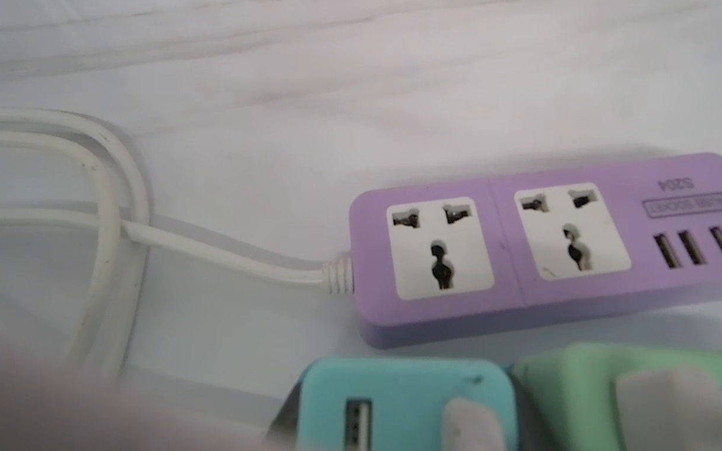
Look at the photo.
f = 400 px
[INFO] distance camera to the spot at pixel (233,384): 0.152 m
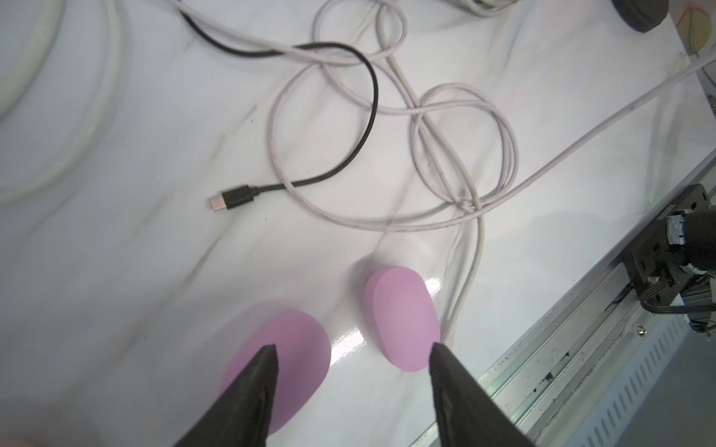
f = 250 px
[INFO] distance camera to the spot at pixel (587,38): 0.304 m
